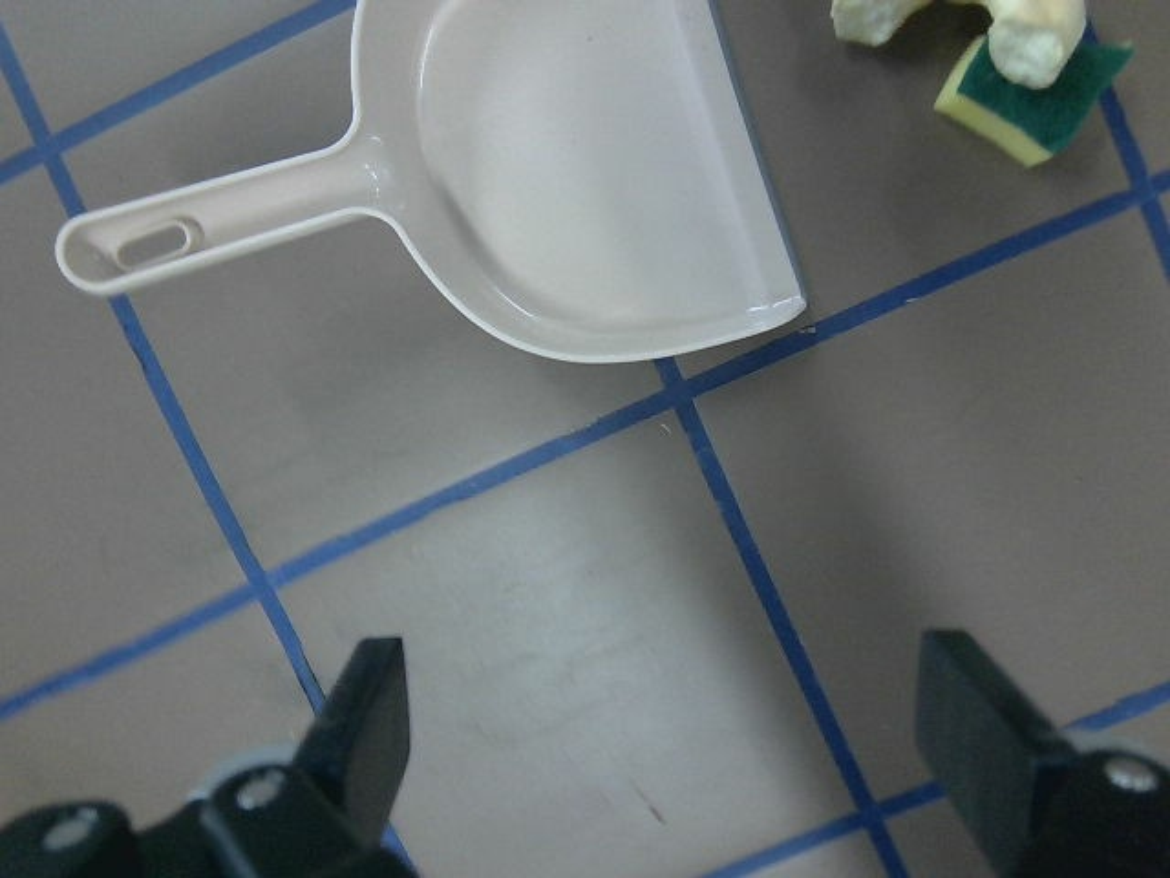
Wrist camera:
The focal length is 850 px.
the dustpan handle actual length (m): 0.13
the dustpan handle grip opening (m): 0.03
